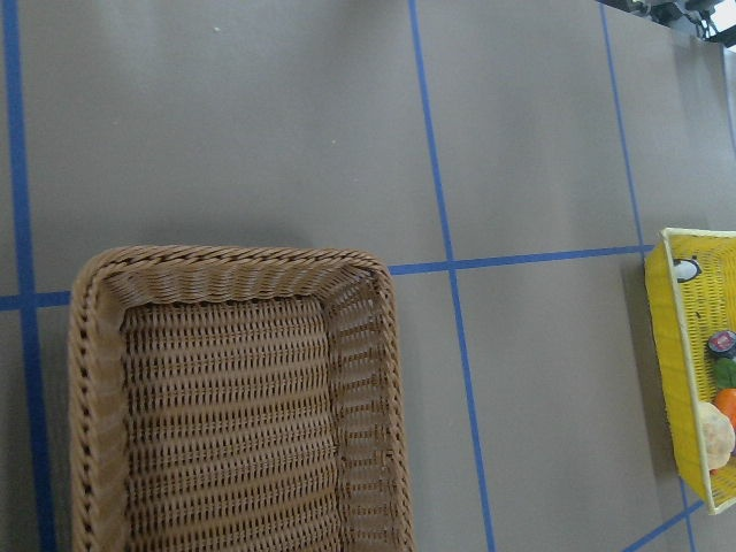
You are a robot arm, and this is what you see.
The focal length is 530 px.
Q1. Determine whether point x=685, y=20 is positioned farther from the camera than the table at x=299, y=138. Yes or no?
A1. yes

Q2. does point x=238, y=239 sit further than 100cm away from the lens
Yes or no?
A2. no

Q3. Checking: how far is point x=334, y=79 from my camera right now?
A3. 54.8cm

